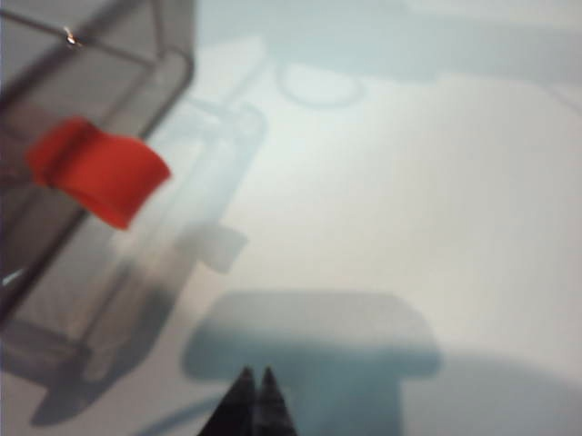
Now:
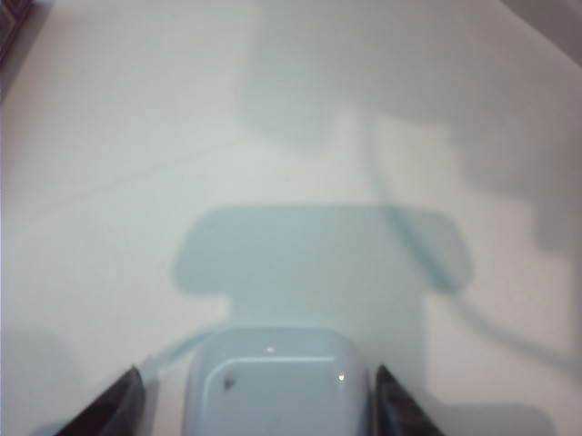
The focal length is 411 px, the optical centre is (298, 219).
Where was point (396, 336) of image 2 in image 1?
out of view
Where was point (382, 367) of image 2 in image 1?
on the gripper
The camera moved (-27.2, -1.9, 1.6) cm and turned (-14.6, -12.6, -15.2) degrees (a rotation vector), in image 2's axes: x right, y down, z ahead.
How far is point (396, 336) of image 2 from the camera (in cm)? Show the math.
In image 1: out of view, so can't triangulate
Depth by eye ≈ 11.5 cm
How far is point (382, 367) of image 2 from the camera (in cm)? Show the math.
In image 1: it moves with the camera, so can't triangulate
Depth by eye ≈ 10.6 cm
